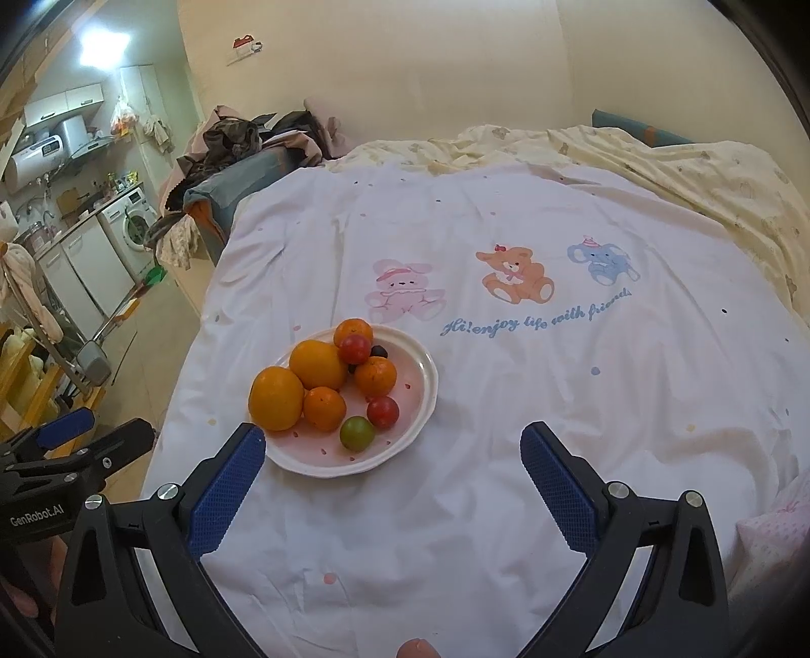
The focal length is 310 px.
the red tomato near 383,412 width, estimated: 3.0 centimeters
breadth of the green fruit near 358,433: 3.1 centimeters
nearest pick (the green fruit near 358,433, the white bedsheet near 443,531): the white bedsheet
